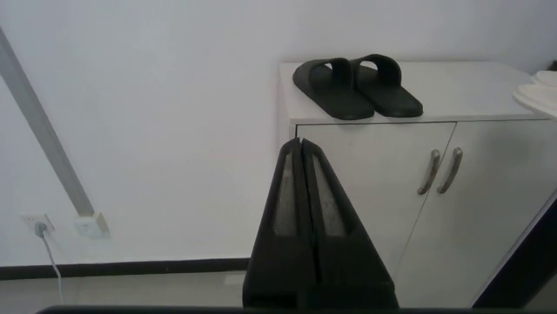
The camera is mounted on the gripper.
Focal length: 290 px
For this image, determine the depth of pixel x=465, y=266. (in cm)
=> 62.8cm
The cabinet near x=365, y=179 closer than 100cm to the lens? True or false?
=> True
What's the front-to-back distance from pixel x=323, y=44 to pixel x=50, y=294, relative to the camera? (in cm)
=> 29.0cm
